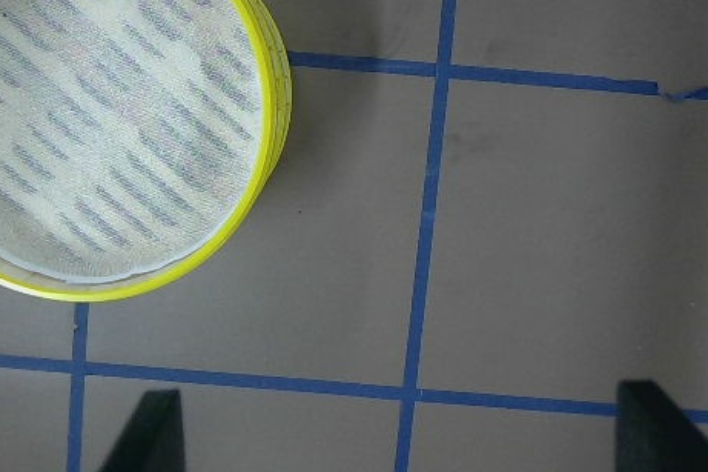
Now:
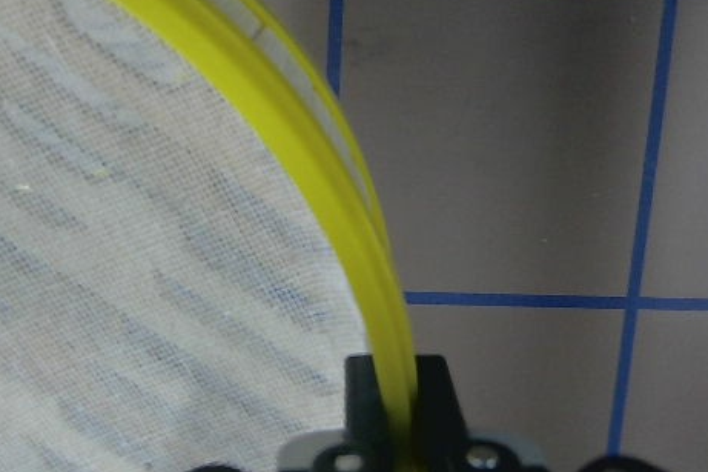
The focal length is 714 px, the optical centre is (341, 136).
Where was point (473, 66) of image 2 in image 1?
[574, 167]
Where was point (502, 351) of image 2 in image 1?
[590, 463]
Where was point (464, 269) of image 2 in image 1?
[555, 375]
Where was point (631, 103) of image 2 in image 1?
out of view
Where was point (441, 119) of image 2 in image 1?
[539, 218]
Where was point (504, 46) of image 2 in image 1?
[606, 149]
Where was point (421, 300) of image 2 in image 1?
[508, 405]
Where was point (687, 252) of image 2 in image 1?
out of view
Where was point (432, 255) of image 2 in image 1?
[522, 359]
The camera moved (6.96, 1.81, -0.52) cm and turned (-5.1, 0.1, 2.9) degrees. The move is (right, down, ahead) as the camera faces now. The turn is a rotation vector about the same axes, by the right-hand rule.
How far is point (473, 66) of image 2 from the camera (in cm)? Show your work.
Match in image 1: (574, 167)
Lens distortion: small
With the camera's turn undone = (574, 167) rotated by (5.1, -0.1, -2.9) degrees = (572, 92)
Shift in x = 572 - 473 = 99 px
Pixels from centre = 572 - 341 = 231 px
Depth = (focal length * move right - pixels from centre * move ahead) / shift = (714 * 6.96 - 231 * (-0.52)) / 99 = (4969.44 - (-120.12)) / 99 = 5089.56 / 99 = 51.4 cm
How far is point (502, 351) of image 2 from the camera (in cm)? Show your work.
Match in image 1: (590, 463)
Lens distortion: small
With the camera's turn undone = (590, 463) rotated by (5.1, -0.1, -2.9) degrees = (594, 376)
Shift in x = 594 - 502 = 92 px
Pixels from centre = 594 - 341 = 253 px
Depth = (focal length * move right - pixels from centre * move ahead) / shift = (714 * 6.96 - 253 * (-0.52)) / 92 = (4969.44 - (-131.56)) / 92 = 5101 / 92 = 55.4 cm
